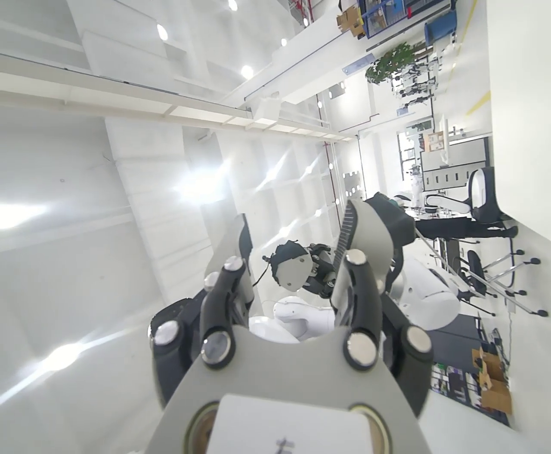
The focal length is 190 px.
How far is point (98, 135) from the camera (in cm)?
407.0
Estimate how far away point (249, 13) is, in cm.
518.9
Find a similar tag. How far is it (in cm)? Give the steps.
Location: (292, 423)
Opposite edges: (214, 424), (370, 424)
Span in pixels = 370 - 214 = 156 px
Actual span ≈ 3.9 cm
Depth = focal length · actual span / span in pixels = 190 · 3.9 / 156 = 4.8 cm
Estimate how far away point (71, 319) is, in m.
3.691
